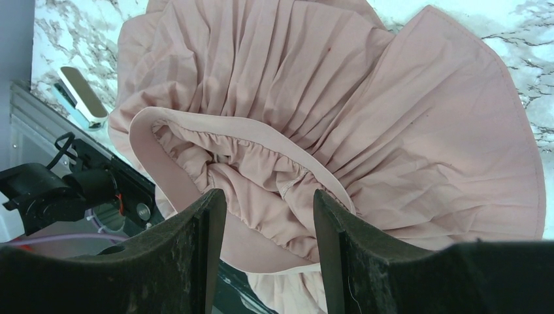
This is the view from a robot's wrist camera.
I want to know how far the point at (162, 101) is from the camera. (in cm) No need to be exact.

27 centimetres.

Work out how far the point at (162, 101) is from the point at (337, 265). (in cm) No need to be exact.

24 centimetres.

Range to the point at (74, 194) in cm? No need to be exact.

41 centimetres.

